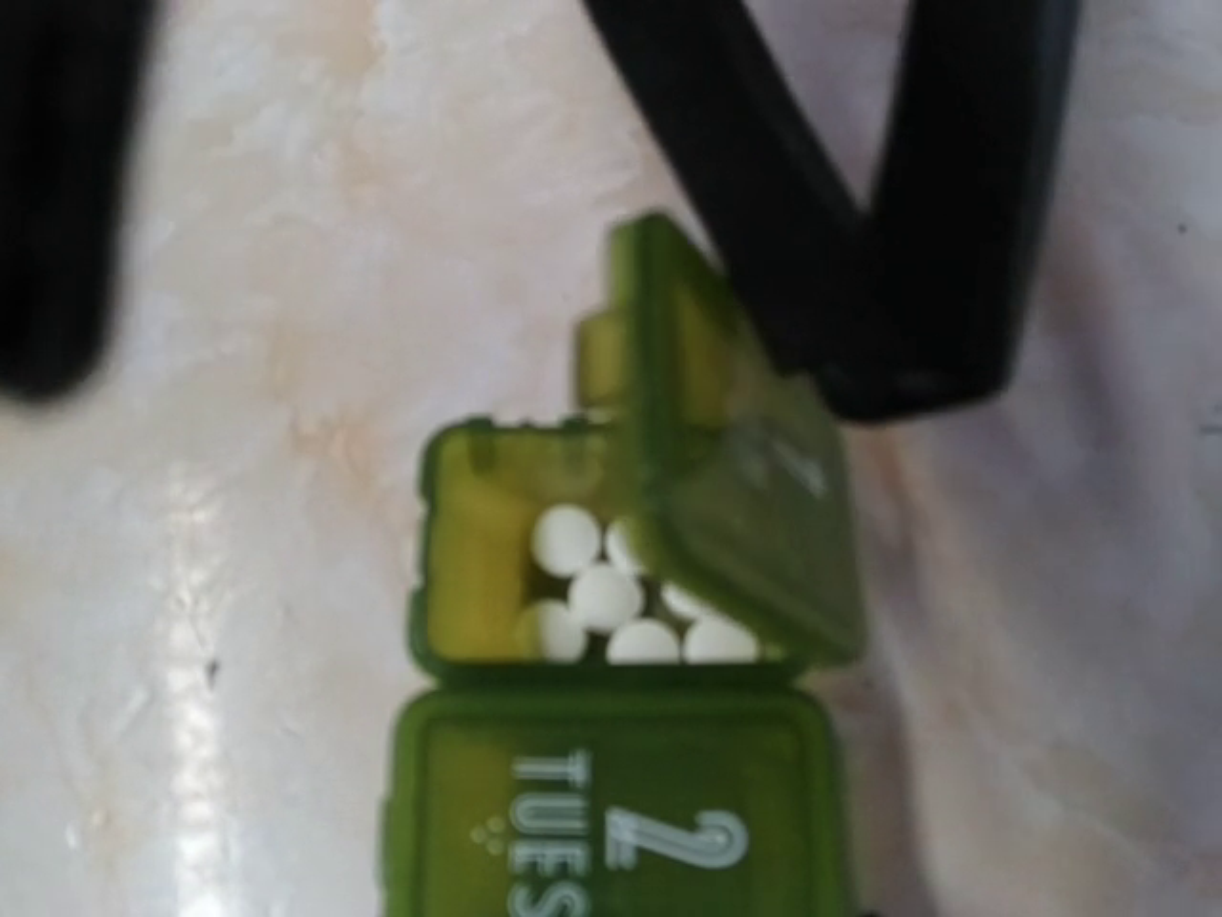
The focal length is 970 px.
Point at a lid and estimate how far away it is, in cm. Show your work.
Position in the image: (642, 803)
Endpoints: (388, 803), (841, 803)
Size in the image = 841 - 388 = 453 px
Real size ~ 4.0 cm
Depth = focal length * real size / size in the image = 970 * 4.0 / 453 = 8.6 cm
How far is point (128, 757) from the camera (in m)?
0.112
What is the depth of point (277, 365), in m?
0.137
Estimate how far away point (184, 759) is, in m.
0.111
